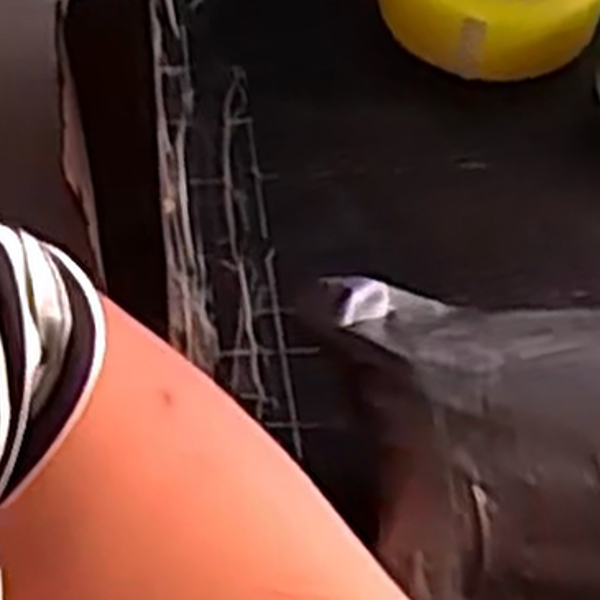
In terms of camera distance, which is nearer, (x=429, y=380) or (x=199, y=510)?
(x=199, y=510)

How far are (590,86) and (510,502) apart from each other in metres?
0.317

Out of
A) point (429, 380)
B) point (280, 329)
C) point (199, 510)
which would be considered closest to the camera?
point (199, 510)

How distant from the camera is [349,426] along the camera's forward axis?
0.611 meters

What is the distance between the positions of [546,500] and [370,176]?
0.248 metres

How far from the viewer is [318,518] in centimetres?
43.0

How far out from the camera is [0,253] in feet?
1.244

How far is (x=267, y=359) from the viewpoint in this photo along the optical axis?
624mm

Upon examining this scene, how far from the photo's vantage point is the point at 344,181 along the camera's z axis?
693mm

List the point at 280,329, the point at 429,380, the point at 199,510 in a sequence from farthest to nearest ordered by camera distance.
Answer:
1. the point at 280,329
2. the point at 429,380
3. the point at 199,510

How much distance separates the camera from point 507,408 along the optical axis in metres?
0.497

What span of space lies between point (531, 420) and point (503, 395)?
14 mm

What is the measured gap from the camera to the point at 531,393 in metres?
0.499

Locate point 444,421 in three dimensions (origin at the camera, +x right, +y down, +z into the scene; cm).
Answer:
(5.3, 4.5, 49.8)

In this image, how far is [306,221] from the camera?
683 mm

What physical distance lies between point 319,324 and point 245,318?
102 mm

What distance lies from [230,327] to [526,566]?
19.6cm

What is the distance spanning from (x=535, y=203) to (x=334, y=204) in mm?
104

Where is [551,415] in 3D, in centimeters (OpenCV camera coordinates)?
(9.2, 4.2, 49.6)

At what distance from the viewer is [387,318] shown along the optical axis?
55.2 cm

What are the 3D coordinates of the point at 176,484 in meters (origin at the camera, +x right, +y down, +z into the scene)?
(-0.038, 0.056, 0.406)
